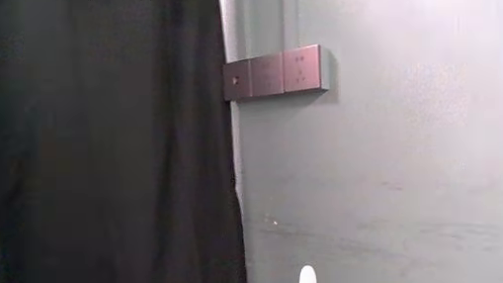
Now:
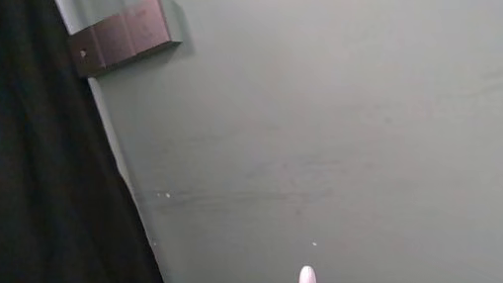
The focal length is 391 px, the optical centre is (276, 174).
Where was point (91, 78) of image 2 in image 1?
[233, 102]
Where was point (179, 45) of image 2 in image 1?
[325, 91]
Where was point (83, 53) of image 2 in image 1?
[234, 81]
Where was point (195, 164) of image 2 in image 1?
[309, 202]
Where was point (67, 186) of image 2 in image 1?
[191, 193]
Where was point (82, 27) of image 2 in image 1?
[239, 58]
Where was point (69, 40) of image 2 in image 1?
[225, 67]
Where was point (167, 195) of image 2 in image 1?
[274, 222]
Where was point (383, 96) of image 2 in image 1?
out of view
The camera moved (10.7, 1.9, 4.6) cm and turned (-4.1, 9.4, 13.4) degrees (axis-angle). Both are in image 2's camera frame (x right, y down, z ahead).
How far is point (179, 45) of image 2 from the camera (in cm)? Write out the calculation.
Match in image 1: (325, 91)
Lens distortion: small
Without the rotation = (325, 91) rotated by (4.1, -9.4, -13.4) degrees = (237, 60)
Parallax in x = 237 - 179 = 58 px
Pixels from centre = 237 - 276 = -39 px
Depth = (focal length × move right - pixels from centre × move ahead) / parallax = (391 × 10.7 - (-39) × 4.6) / 58 = (4183.7 - (-179.4)) / 58 = 4363.1 / 58 = 75.2 cm
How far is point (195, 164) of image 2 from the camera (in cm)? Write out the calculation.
Match in image 1: (309, 202)
Lens distortion: small
Without the rotation = (309, 202) rotated by (4.1, -9.4, -13.4) degrees = (248, 173)
Parallax in x = 248 - 195 = 53 px
Pixels from centre = 248 - 276 = -28 px
Depth = (focal length × move right - pixels from centre × move ahead) / parallax = (391 × 10.7 - (-28) × 4.6) / 53 = (4183.7 - (-128.8)) / 53 = 4312.5 / 53 = 81.4 cm
